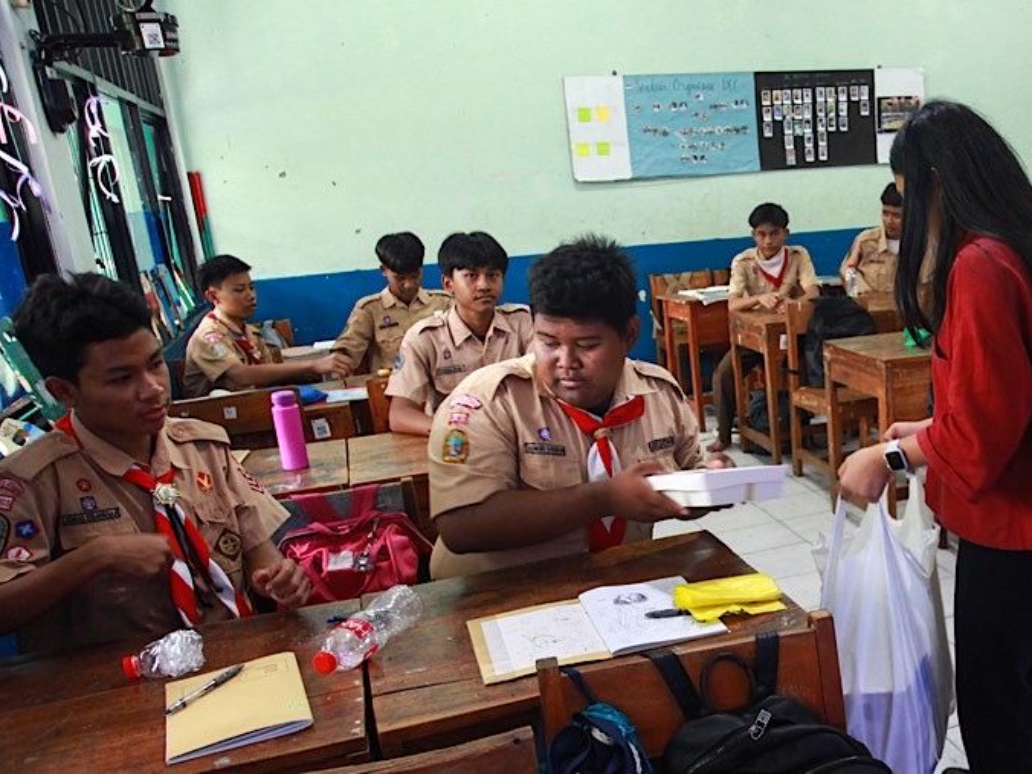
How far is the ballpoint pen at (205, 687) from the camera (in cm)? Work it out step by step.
Edge pixels: (164, 713), (244, 665)
Real size across the line of sight ≈ 13.1 cm
Apparent size = √((244 - 164)² + (713 - 665)²) = 93 px
Focal length ≈ 780 px
Depth = focal length · real size / apparent size = 780 · 13.1 / 93 = 109.9 cm
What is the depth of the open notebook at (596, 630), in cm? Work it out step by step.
Edge pixels: (481, 677), (723, 622)
Real size across the line of sight ≈ 36.5 cm
Apparent size = √((723 - 481)² + (677 - 622)²) = 248 px
Depth = focal length · real size / apparent size = 780 · 36.5 / 248 = 114.8 cm
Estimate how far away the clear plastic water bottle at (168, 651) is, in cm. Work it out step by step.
Edge pixels: (125, 674), (204, 644)
Real size across the line of sight ≈ 12.8 cm
Apparent size = √((204 - 125)² + (674 - 644)²) = 85 px
Depth = focal length · real size / apparent size = 780 · 12.8 / 85 = 117.5 cm
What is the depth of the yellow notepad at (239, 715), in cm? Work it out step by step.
Edge pixels: (164, 726), (305, 688)
Real size across the line of sight ≈ 19.4 cm
Apparent size = √((305 - 164)² + (726 - 688)²) = 146 px
Depth = focal length · real size / apparent size = 780 · 19.4 / 146 = 103.6 cm
